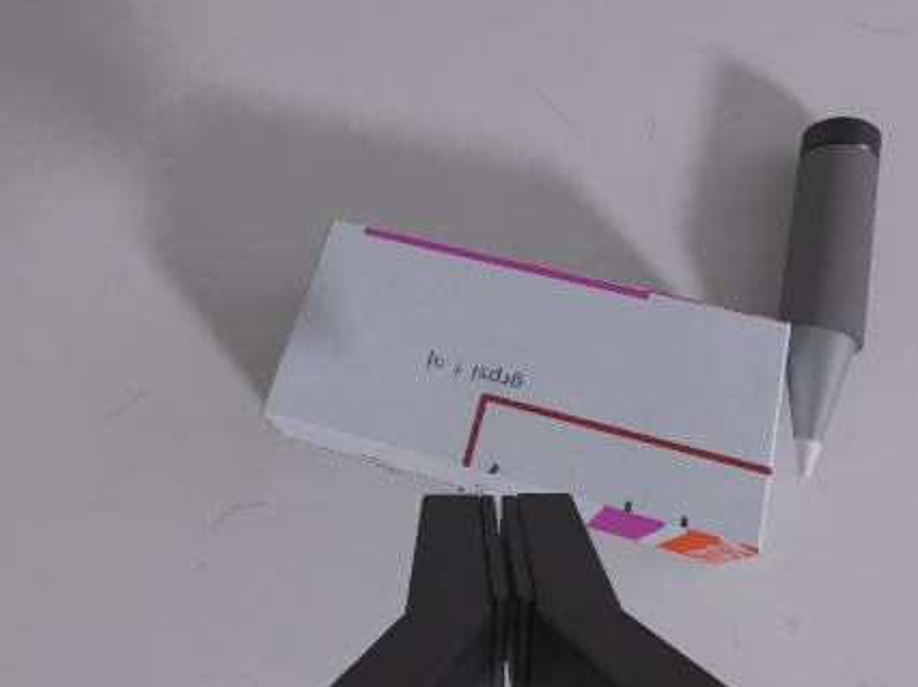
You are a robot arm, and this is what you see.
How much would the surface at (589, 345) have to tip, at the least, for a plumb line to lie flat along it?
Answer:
About 90 degrees
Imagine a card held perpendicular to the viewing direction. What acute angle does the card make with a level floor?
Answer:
About 19 degrees
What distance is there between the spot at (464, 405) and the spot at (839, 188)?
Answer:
About 0.104 meters
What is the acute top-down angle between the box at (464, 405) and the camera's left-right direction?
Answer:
About 15 degrees
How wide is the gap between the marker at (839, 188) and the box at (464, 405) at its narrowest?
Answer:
About 0.005 meters
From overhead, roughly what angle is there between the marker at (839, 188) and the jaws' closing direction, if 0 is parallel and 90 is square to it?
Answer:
About 74 degrees
